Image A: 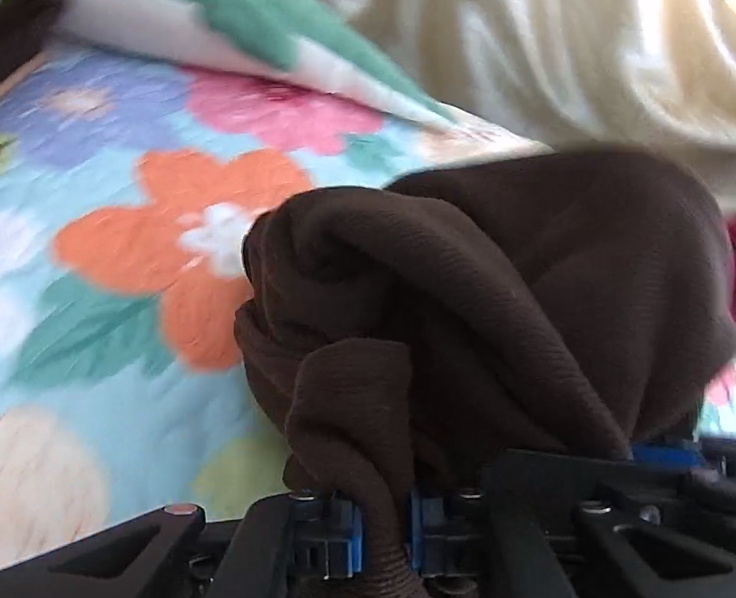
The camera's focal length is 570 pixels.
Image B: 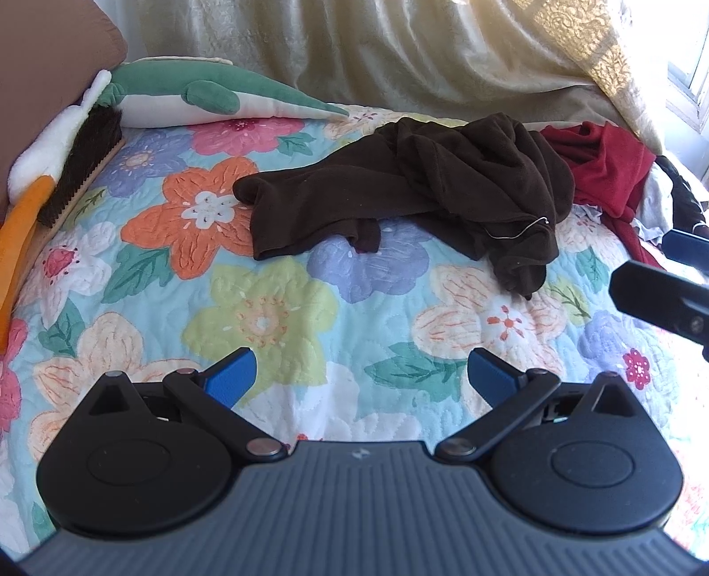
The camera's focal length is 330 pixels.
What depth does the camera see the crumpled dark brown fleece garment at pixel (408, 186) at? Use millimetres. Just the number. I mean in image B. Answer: 347
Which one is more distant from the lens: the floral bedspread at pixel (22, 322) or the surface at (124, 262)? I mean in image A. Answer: surface at (124, 262)
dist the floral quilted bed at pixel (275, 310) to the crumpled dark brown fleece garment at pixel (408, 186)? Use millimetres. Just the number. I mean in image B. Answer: 194
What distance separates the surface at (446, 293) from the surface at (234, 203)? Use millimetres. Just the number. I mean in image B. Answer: 229
